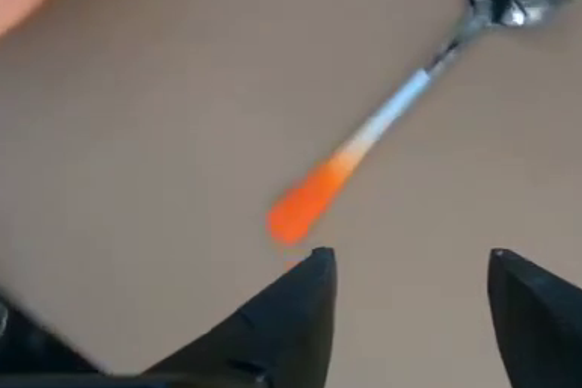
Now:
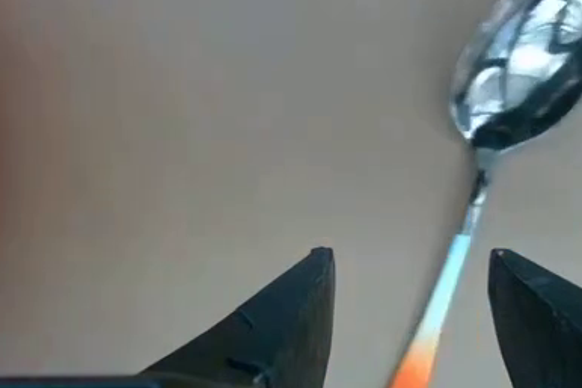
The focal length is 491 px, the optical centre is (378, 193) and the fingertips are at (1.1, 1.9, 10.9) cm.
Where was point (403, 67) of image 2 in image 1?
out of view
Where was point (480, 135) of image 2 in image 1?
out of view
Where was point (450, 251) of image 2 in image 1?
[407, 82]
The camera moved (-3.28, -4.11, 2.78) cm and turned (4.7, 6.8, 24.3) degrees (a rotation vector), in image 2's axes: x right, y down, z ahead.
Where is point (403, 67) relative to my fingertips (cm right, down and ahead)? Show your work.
Match in image 1: out of view, so can't triangulate
Depth by eye ≈ 12.1 cm
Right of the camera = (x - centre x) · depth / focal length = (403 - 378) · 12.1 / 491 = 0.6 cm
Down from the camera = (y - centre y) · depth / focal length = (67 - 193) · 12.1 / 491 = -3.1 cm
Offset = (right, down, depth) - fingertips = (0.6, -3.1, 12.1) - (1.1, 1.9, 10.9) = (-0.5, -5.0, 1.2) cm
Between the fingers? no
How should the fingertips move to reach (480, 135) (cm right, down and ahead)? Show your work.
Match in image 1: out of view, so can't triangulate
Depth by eye ≈ 12.8 cm
Right of the camera = (x - centre x) · depth / focal length = (480 - 378) · 12.8 / 491 = 2.7 cm
Down from the camera = (y - centre y) · depth / focal length = (135 - 193) · 12.8 / 491 = -1.5 cm
Offset = (right, down, depth) - fingertips = (2.7, -1.5, 12.8) - (1.1, 1.9, 10.9) = (1.6, -3.4, 1.9) cm
Between the fingers? no
